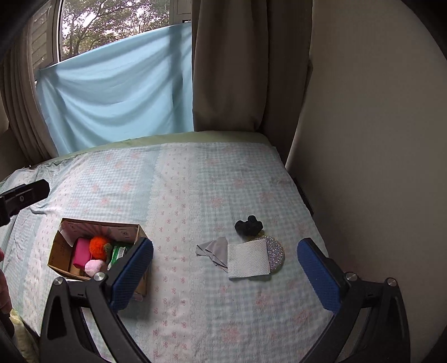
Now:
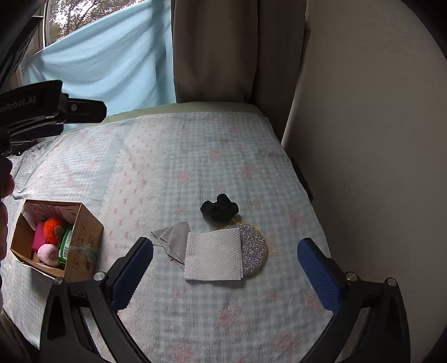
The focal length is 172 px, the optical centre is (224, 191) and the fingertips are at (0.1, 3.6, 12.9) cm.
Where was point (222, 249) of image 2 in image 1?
[254, 254]
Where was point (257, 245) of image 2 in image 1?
[278, 250]
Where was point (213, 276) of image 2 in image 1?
[248, 274]
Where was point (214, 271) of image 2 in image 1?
[249, 270]
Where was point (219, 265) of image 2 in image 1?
[253, 266]
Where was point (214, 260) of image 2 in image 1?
[249, 263]
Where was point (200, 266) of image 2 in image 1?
[239, 267]
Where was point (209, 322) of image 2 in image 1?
[248, 307]
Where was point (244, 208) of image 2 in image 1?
[265, 224]
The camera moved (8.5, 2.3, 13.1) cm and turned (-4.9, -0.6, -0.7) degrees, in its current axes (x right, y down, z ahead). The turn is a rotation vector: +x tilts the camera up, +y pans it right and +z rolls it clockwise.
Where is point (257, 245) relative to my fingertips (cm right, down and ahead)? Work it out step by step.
Match in image 1: (278, 250)
Lens distortion: too large to triangulate
Estimated depth ≈ 31.3 cm
Right of the camera ≈ 6.3 cm
Down from the camera ≈ 10.5 cm
Offset = (right, down, depth) - fingertips = (6.3, 10.5, 31.3) - (0.1, 3.6, 12.9) = (6.2, 6.9, 18.4) cm
Between the fingers? no
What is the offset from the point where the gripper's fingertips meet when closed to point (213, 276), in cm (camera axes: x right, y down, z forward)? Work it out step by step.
Match in image 1: (248, 274)
Lens distortion: too large to triangulate
Estimated depth ≈ 27.8 cm
Right of the camera ≈ -2.1 cm
Down from the camera ≈ 15.2 cm
Offset = (right, down, depth) - fingertips = (-2.1, 15.2, 27.8) - (0.1, 3.6, 12.9) = (-2.2, 11.6, 14.9) cm
Between the fingers? no
